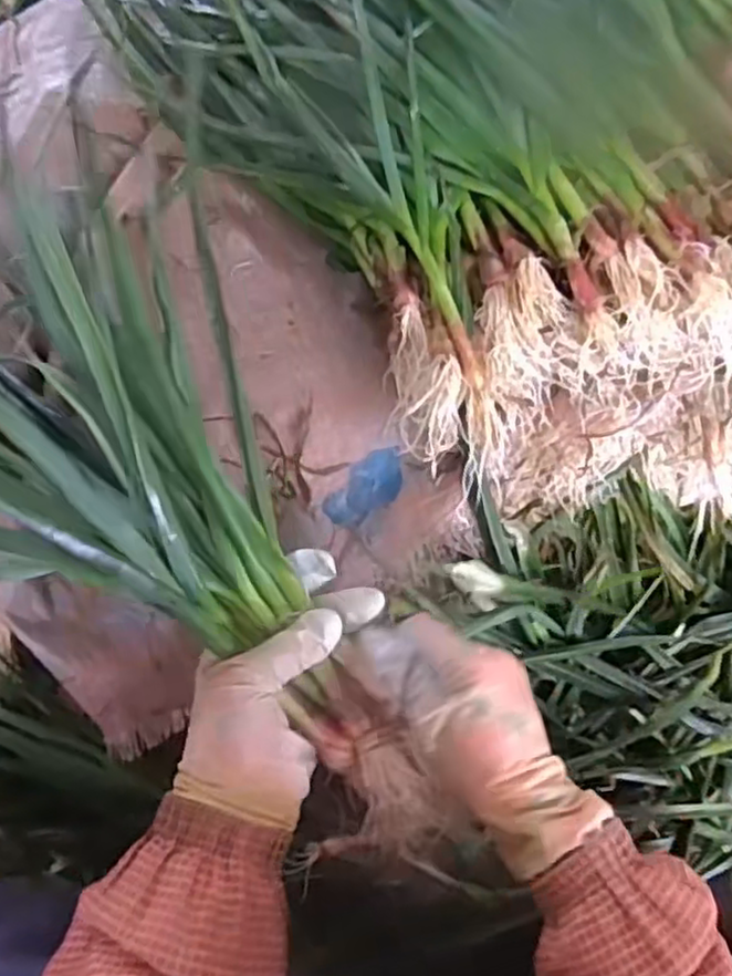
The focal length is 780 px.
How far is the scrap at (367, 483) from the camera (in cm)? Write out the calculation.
Opposite edges: (323, 513), (401, 455)
Physical size ≈ 6.5 cm
Size in pixels = √((401 − 323)² + (513 − 455)²) = 97 px
Depth = focal length × physical size ÷ size in pixels = 780 × 6.5 ÷ 97 = 52.3 cm
